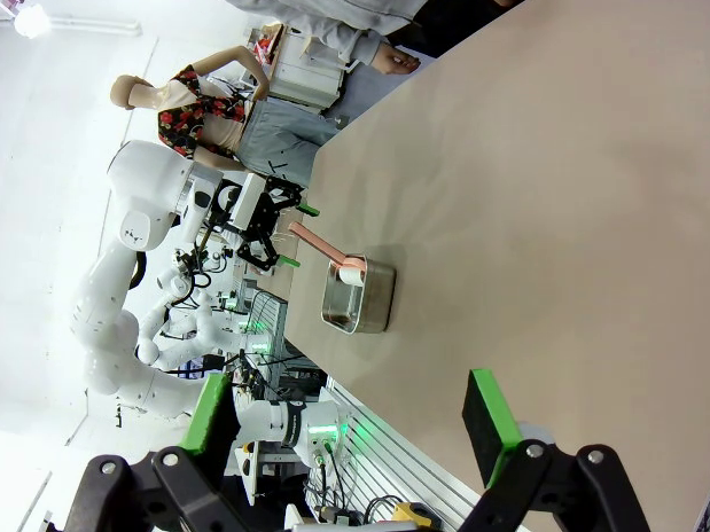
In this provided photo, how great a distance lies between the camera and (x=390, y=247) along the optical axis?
0.686 m

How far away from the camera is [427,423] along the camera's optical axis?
49.5 cm

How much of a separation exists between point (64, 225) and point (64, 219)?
66 mm

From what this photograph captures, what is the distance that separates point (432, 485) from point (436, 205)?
49.1 cm

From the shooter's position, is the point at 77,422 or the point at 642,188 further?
the point at 77,422

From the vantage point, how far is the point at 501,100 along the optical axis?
1.541ft

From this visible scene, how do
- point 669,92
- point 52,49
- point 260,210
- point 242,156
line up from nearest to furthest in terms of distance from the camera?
point 669,92 < point 260,210 < point 242,156 < point 52,49

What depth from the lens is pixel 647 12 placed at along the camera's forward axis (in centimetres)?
26.5

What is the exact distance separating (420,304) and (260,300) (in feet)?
7.510

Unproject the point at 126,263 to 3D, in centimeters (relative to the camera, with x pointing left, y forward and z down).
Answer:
(36.8, 60.2, -0.6)

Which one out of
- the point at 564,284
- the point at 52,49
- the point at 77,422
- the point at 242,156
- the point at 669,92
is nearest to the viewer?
the point at 669,92

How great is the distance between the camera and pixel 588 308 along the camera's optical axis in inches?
12.37

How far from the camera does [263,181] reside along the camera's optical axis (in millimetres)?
555

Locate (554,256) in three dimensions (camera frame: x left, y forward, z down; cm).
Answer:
(-18.8, 36.2, -1.0)

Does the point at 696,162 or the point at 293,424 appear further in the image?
the point at 293,424

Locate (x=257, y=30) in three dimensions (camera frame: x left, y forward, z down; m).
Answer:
(1.086, 4.046, -2.637)

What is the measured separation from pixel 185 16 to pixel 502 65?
454.7 centimetres

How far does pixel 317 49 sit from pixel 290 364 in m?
2.999

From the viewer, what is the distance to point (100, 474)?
0.079 metres

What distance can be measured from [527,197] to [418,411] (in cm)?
30.2

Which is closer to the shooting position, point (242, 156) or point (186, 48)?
point (242, 156)

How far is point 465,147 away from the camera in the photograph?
1.737 ft

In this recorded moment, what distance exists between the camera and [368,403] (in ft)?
2.136
